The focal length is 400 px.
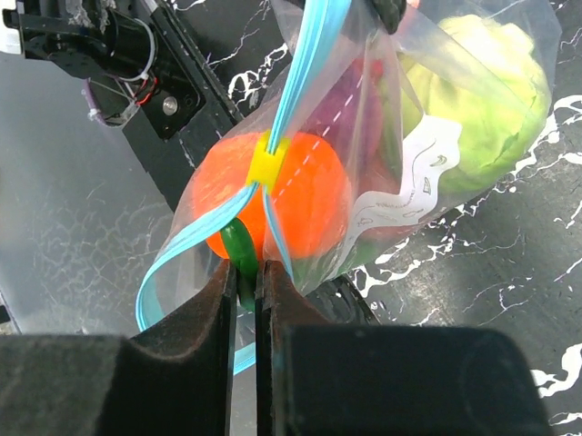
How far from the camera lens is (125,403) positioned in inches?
1.39

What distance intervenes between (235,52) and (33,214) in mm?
392

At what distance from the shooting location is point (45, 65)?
20.25 inches

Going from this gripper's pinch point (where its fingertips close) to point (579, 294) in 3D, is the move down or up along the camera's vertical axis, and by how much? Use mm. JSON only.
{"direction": "down", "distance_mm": 35}

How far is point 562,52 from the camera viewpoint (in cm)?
27.9

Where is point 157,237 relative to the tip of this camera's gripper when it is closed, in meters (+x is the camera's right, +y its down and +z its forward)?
(-0.139, 0.004, 0.299)

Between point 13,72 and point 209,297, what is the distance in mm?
628

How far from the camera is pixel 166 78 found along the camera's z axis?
41.6 centimetres

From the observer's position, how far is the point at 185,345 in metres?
0.071

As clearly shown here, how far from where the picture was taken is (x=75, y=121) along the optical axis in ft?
1.628

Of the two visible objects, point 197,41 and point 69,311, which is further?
point 69,311

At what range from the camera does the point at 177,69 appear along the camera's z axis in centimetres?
41.0

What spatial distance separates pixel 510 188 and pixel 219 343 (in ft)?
0.931

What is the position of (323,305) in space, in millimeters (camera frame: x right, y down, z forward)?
(30, 82, 370)

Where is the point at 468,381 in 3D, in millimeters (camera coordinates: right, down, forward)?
(14, 13, 32)

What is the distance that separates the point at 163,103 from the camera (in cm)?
42.0

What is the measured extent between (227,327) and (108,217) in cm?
44.1

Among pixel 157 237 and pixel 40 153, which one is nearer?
pixel 157 237

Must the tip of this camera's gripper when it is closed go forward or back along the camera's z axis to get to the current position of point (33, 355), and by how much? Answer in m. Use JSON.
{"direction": "back", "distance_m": 0.117}

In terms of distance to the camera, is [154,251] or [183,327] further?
[154,251]

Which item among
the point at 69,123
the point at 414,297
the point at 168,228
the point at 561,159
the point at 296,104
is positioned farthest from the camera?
the point at 69,123

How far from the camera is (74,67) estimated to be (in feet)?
1.155

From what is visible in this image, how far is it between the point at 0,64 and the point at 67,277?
333mm

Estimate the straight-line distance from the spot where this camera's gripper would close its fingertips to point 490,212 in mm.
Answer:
229

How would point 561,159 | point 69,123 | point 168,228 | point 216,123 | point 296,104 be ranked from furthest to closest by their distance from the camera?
point 69,123
point 168,228
point 216,123
point 561,159
point 296,104

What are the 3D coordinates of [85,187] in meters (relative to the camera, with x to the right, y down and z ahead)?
(-0.267, -0.040, 0.497)
